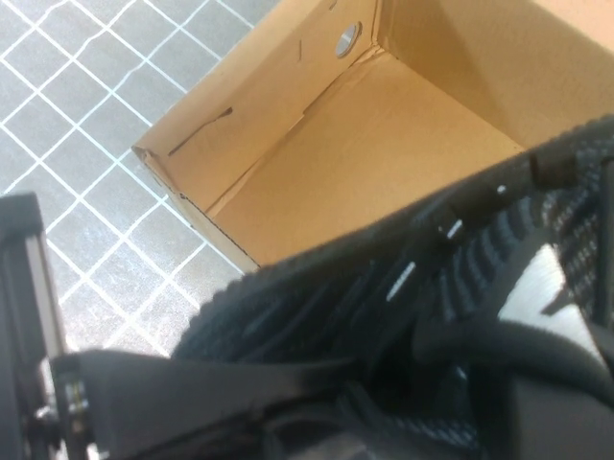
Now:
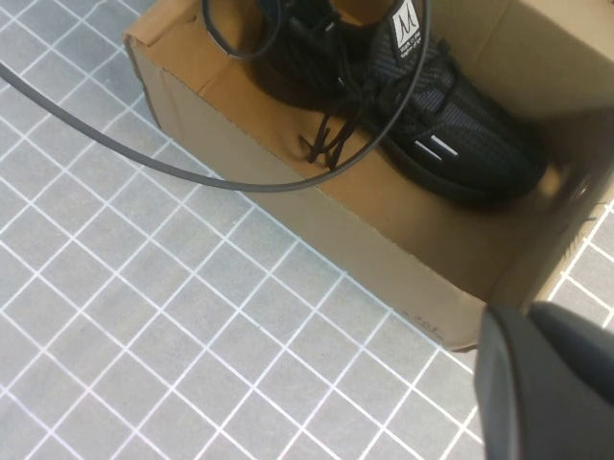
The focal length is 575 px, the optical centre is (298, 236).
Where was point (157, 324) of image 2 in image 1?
out of view
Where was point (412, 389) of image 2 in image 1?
out of view
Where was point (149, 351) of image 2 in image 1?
out of view
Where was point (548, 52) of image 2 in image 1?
out of view
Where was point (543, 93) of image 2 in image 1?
out of view
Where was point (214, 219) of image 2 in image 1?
hidden
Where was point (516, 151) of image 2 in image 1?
out of view
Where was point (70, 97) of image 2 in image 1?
[95, 186]
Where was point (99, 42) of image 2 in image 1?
[130, 119]
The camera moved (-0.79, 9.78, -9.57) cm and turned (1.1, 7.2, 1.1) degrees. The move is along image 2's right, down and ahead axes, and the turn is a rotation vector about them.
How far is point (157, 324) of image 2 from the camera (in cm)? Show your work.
Same point in image 1: out of view, so can't triangulate
Depth ≈ 45.7 cm
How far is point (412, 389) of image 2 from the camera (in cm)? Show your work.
Same point in image 1: out of view, so can't triangulate
Depth ≈ 45.2 cm
